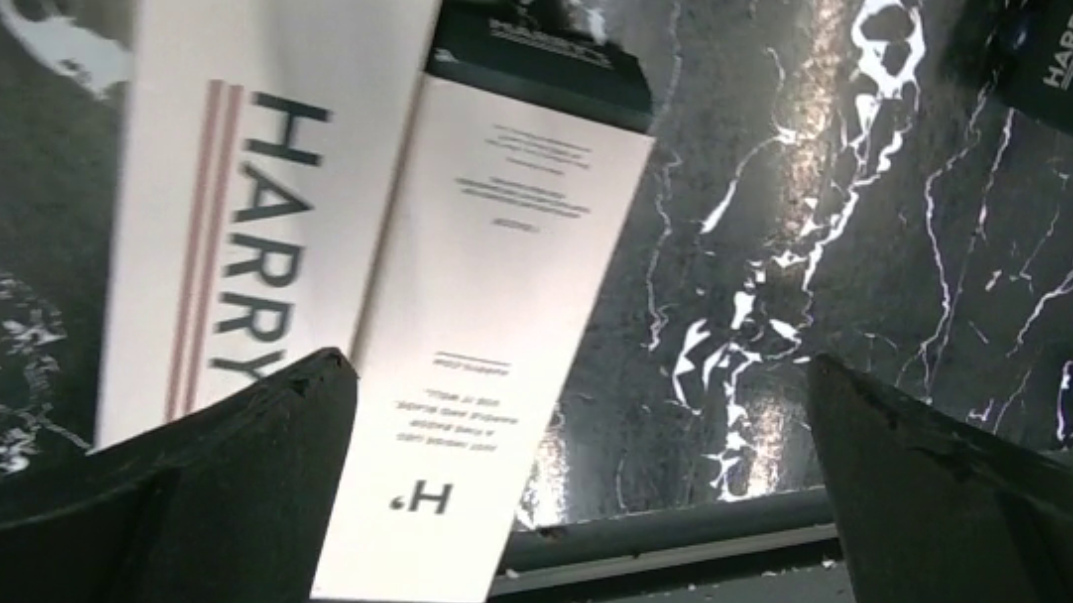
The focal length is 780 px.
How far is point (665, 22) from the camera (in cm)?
21.3
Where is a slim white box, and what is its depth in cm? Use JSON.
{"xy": [286, 16], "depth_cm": 15.9}
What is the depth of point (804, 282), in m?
0.264
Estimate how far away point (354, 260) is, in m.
0.186
